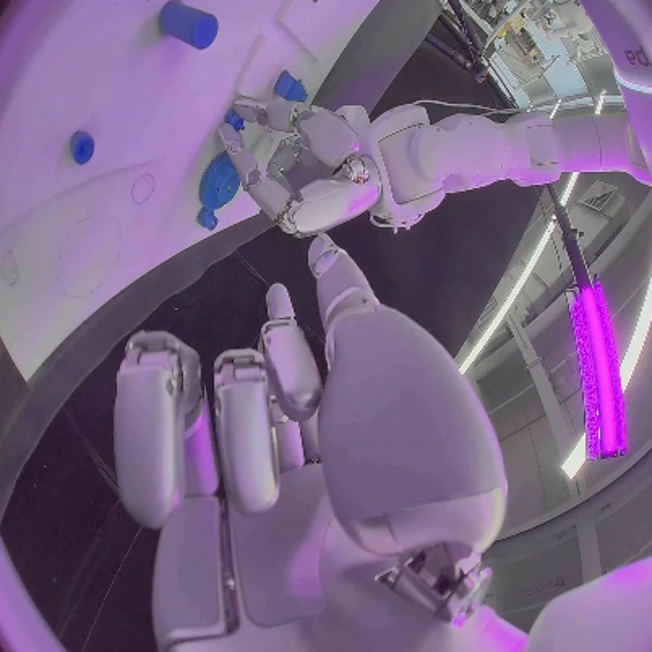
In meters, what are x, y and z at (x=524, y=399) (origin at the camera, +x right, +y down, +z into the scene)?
(2.191, 0.652, 1.746)

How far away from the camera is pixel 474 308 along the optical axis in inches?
38.52

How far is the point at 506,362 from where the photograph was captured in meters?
2.096

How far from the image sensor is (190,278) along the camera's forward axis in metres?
0.316

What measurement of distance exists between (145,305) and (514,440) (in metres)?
2.899

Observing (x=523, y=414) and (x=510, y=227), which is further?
(x=523, y=414)

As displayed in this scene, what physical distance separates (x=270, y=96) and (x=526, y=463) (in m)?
2.804

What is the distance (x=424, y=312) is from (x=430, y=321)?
0.062m

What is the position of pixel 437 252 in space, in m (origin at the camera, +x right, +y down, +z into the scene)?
(0.489, -0.266, 0.873)

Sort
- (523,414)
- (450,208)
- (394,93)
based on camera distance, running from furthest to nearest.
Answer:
(523,414), (450,208), (394,93)

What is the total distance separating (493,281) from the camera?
2.987 ft

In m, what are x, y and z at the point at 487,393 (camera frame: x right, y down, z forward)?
(2.002, 0.671, 2.215)

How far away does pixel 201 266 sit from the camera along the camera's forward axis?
33.1 cm

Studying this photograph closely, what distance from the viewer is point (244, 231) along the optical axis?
0.407 m

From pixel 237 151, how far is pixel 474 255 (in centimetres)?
105.2

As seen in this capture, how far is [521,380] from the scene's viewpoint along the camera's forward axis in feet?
6.038

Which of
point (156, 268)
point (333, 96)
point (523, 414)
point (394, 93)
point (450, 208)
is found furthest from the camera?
point (523, 414)

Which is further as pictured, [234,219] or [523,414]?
[523,414]

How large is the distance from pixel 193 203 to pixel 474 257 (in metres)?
1.085

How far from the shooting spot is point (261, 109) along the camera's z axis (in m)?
0.169

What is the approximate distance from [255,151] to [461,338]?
116.7cm

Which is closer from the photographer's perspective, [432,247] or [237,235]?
[237,235]

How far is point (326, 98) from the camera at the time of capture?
0.316 meters
